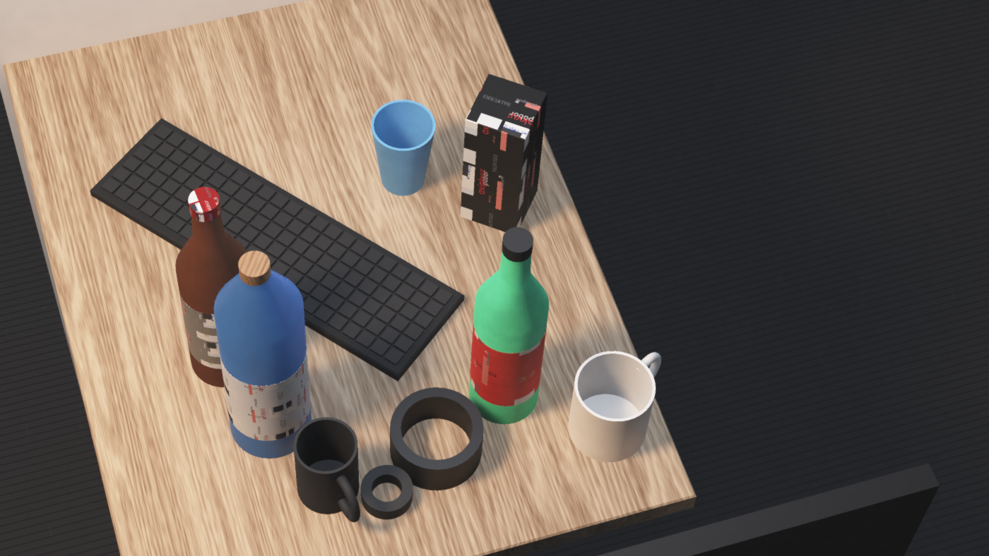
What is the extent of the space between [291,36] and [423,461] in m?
0.639

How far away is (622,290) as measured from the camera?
3297 mm

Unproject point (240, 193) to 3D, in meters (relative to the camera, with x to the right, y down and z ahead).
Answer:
(-0.293, -0.097, 2.275)

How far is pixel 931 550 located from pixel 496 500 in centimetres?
119.3

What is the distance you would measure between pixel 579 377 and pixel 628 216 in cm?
131.7

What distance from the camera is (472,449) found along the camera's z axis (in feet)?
6.792

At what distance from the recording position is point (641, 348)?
3236 millimetres

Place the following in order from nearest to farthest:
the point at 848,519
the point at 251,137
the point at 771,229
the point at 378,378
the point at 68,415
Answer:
the point at 848,519 < the point at 378,378 < the point at 251,137 < the point at 68,415 < the point at 771,229

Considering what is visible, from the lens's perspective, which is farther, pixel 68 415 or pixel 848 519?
pixel 68 415

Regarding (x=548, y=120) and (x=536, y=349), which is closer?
(x=536, y=349)

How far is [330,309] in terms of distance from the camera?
86.54 inches

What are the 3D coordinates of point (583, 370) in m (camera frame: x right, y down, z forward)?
(0.095, 0.098, 2.091)

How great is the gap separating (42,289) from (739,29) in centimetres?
133.9

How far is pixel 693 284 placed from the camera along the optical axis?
130.30 inches

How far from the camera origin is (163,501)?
6.808 ft

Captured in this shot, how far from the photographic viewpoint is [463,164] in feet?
7.236

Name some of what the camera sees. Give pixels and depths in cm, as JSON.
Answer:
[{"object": "mug", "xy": [328, 467], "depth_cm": 210.1}]

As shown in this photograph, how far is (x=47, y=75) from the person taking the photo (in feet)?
7.805
